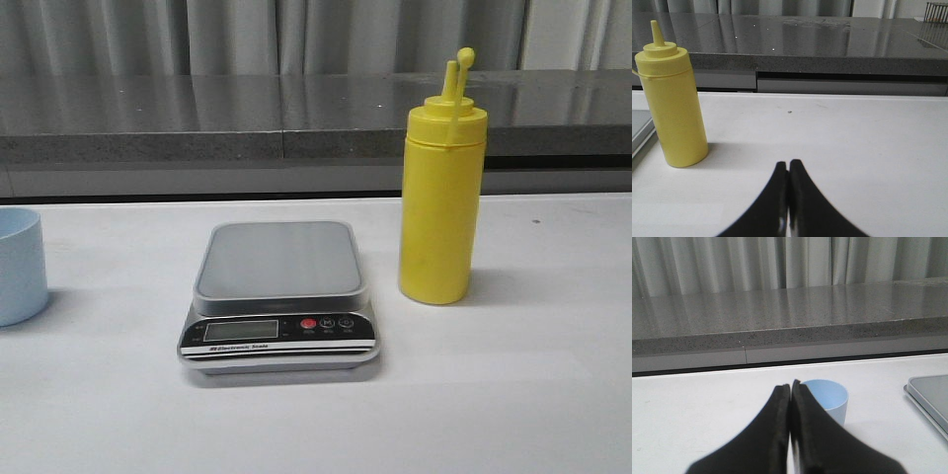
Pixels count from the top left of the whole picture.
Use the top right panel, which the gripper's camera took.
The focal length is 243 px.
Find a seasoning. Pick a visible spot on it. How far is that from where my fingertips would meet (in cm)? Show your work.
Where the fingertips would meet: pixel (794, 179), depth: about 11.7 cm
Seasoning: pixel (671, 98), depth: about 30.4 cm
Ahead = object depth - fingertip depth = 30.4 - 11.7 = 18.7 cm
Right of the fingertips: about -14.8 cm
Down from the fingertips: about -4.9 cm
Straight-line distance = sqrt(ahead^2 + right^2 + down^2) = sqrt(18.7^2 + (-14.8)^2 + (-4.9)^2) = 24.3 cm
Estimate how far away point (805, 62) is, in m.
0.542
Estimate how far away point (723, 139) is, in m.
0.419
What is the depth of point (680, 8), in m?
1.089
